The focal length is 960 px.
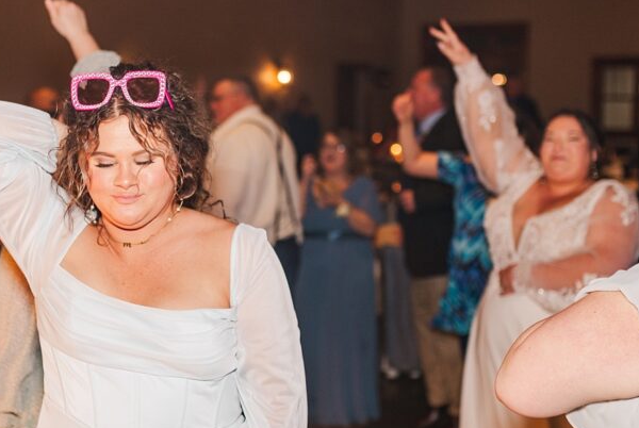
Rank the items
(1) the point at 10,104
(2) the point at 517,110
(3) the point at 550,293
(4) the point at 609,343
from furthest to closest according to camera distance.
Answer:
(2) the point at 517,110 → (3) the point at 550,293 → (1) the point at 10,104 → (4) the point at 609,343

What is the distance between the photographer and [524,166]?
3.21m

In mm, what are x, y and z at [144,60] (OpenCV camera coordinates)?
(-297, -261, 1602)

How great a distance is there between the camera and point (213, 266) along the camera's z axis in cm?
150

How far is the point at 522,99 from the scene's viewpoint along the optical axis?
5.71 m

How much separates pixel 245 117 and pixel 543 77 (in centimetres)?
991

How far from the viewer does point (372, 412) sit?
4.54 meters

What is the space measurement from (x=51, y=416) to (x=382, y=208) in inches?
169

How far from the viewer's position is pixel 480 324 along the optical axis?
3.24m

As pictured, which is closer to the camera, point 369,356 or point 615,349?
point 615,349

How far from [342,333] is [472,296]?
2.74ft

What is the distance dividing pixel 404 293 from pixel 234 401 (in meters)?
3.65

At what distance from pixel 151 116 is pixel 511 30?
12829mm

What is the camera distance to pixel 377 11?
13.9 meters

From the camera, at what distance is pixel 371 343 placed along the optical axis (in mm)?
4509

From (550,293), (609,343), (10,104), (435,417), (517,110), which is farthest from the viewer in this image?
(435,417)

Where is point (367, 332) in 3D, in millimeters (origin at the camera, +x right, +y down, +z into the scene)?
(225, 555, 4515)

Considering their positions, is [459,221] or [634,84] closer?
[459,221]

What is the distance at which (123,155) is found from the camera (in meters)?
1.48

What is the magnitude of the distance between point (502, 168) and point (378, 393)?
2009 millimetres

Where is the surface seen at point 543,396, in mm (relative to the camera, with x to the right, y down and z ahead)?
(303, 247, 1323)

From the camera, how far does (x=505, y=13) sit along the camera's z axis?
45.1 ft

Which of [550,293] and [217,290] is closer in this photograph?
[217,290]
